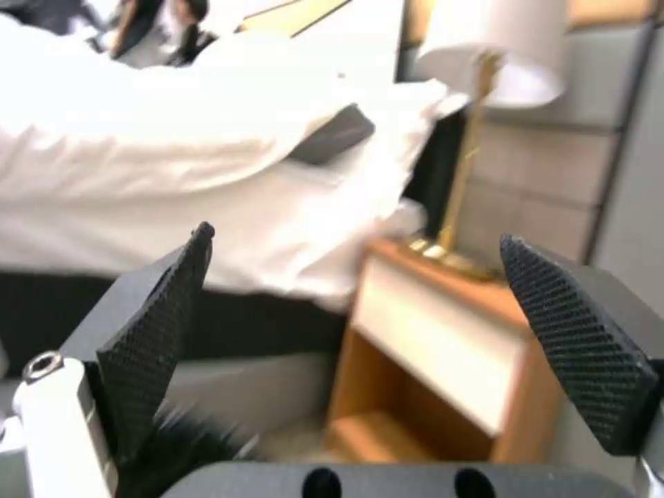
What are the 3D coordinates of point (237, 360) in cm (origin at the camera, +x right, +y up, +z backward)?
(-19.6, -17.3, -69.0)

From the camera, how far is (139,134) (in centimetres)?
45.3

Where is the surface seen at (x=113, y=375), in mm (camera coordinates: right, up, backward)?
(-48, -21, -72)

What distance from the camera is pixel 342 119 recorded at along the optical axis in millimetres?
766

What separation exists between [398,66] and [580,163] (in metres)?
0.51

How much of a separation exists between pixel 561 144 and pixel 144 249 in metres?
0.87

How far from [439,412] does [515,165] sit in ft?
1.73

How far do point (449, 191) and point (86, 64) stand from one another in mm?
837

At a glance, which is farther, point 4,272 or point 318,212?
point 318,212

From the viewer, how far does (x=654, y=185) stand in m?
0.64

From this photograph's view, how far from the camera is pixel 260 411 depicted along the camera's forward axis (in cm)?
76.9

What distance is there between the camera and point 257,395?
2.460 feet

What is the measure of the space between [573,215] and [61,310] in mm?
966

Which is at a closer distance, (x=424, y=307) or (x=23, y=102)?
(x=23, y=102)

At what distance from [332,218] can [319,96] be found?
192 millimetres

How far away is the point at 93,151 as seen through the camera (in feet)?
1.39

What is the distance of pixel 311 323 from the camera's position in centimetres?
80.2

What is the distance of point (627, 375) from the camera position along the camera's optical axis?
0.228 feet

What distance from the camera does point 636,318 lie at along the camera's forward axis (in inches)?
2.97

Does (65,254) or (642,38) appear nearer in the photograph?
(65,254)

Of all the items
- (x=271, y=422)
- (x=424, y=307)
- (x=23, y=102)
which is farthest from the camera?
(x=271, y=422)

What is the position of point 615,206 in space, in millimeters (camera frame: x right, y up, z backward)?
(586, 66, -684)

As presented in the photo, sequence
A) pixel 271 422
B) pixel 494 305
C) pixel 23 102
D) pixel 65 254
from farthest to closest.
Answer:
pixel 271 422 > pixel 494 305 > pixel 65 254 > pixel 23 102
